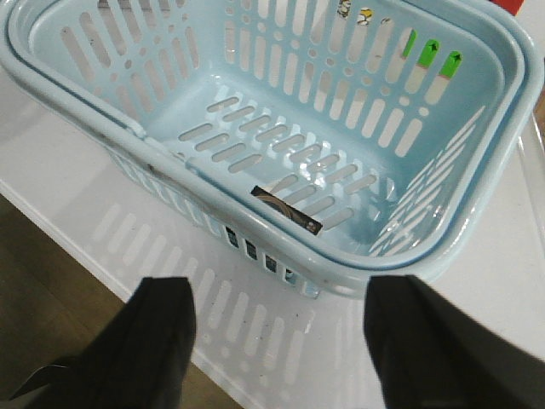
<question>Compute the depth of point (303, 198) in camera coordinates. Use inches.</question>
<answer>It's roughly 16.4 inches from the lens.</answer>
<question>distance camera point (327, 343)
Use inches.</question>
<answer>Roughly 14.2 inches.</answer>
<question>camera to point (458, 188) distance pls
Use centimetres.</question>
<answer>It's roughly 22.2 centimetres from the lens.</answer>
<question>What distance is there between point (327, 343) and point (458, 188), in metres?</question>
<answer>I get 0.198 metres.</answer>
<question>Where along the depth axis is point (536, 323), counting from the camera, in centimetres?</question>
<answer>About 37.6 centimetres.</answer>
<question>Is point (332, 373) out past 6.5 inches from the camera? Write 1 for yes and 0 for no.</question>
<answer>1</answer>
